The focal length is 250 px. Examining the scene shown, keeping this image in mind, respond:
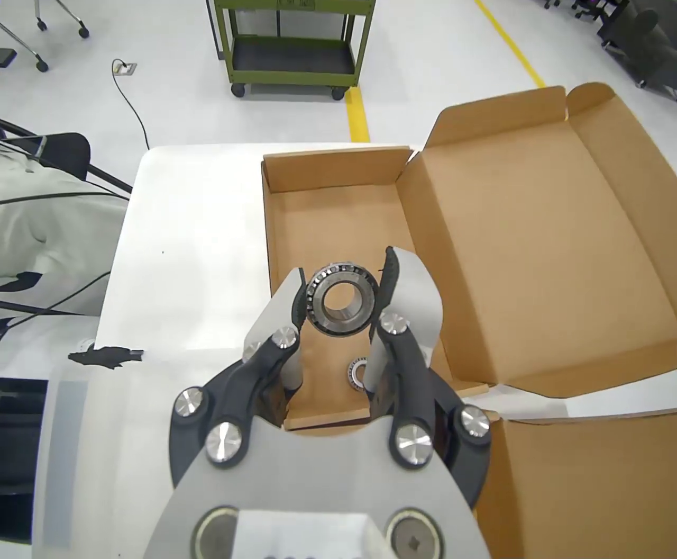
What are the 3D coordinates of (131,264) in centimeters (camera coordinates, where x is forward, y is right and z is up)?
(33.3, -27.3, 0.5)

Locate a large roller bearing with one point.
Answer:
(341, 309)

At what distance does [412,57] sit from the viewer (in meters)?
1.486

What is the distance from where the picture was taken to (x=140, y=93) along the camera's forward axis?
3.936ft

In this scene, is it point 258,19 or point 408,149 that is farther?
point 258,19

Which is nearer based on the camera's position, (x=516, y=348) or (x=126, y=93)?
(x=516, y=348)

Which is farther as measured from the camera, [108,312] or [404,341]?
[108,312]

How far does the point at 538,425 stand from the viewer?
21.1cm

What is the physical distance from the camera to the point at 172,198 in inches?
14.72

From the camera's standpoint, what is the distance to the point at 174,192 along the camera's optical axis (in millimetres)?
377

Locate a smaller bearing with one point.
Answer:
[357,372]

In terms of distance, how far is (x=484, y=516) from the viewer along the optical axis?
0.238m

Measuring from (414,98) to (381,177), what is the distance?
4.255 ft

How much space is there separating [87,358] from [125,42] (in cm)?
208.1

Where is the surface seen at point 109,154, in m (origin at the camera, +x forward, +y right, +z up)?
(1.054, -0.980, 0.501)

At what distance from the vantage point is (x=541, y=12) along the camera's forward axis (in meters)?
1.986

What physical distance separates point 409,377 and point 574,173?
378 millimetres

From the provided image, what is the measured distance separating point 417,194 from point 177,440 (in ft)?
1.182

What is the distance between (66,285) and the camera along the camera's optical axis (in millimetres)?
448
